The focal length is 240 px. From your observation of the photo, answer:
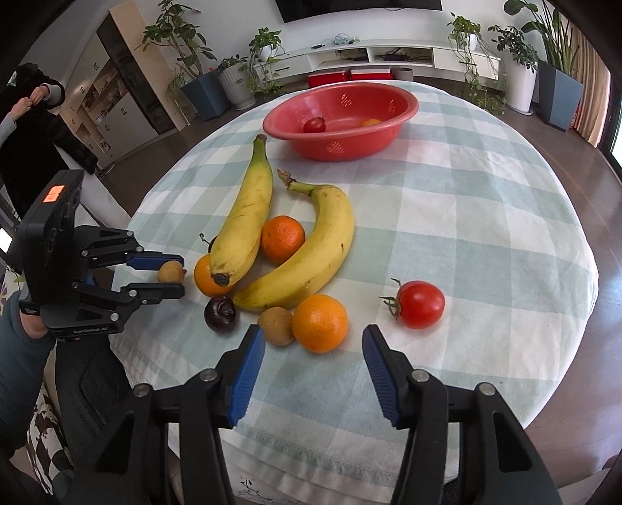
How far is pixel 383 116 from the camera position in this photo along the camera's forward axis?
283 millimetres

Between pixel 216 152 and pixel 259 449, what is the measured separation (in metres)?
0.440

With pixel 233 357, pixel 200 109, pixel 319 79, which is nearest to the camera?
pixel 233 357

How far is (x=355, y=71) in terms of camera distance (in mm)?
1437

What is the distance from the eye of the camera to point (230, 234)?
171 millimetres

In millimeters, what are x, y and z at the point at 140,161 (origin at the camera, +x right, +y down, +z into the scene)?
(-2281, -1447, 2331)

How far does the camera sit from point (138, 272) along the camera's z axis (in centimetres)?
26.5

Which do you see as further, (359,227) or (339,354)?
(359,227)

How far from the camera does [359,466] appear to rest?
0.105 metres

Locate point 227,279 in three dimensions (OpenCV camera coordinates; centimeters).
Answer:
(-5.5, 0.6, 14.8)

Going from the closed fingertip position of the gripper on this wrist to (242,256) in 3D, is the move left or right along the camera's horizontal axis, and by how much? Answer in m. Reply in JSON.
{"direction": "left", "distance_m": 0.049}

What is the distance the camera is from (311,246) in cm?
17.4

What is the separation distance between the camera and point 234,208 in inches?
8.26

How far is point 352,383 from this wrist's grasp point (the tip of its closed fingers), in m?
0.047

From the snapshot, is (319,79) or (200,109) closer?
(319,79)

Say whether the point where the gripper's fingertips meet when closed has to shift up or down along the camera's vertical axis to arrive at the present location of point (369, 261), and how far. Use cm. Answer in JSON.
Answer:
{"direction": "up", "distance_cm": 4.3}

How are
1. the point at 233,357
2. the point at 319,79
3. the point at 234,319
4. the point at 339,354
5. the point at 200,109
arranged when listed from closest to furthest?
1. the point at 233,357
2. the point at 339,354
3. the point at 234,319
4. the point at 319,79
5. the point at 200,109

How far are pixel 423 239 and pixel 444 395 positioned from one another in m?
0.146

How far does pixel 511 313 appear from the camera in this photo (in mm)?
130

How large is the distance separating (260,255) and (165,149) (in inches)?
111.91

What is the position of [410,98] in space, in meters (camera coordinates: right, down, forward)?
(0.121, -0.210, 0.219)

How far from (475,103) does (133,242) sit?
194.6cm

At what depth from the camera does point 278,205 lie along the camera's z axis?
0.817 ft

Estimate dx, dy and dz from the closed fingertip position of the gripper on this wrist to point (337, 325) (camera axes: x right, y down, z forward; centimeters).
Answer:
(1.4, -0.3, 1.1)

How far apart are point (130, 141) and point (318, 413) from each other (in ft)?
14.677

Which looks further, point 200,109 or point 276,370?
point 200,109

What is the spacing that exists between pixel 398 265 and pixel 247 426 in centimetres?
16.5
